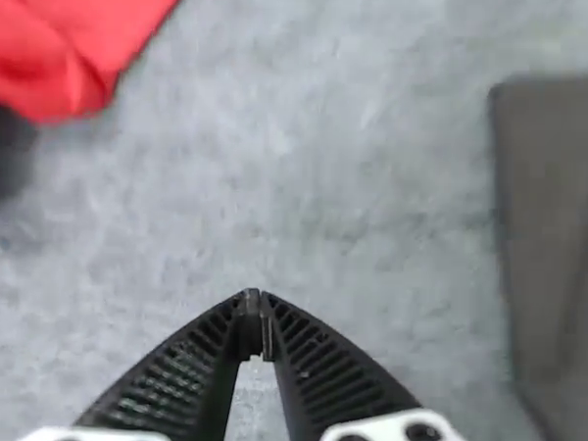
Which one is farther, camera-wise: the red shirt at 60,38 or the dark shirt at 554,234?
Farther: the dark shirt
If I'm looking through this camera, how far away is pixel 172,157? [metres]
It's about 0.172 metres away.
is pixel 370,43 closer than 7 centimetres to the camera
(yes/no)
No
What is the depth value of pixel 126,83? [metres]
Looks like 0.170 metres.
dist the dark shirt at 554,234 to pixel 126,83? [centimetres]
Approximately 18.1 centimetres.
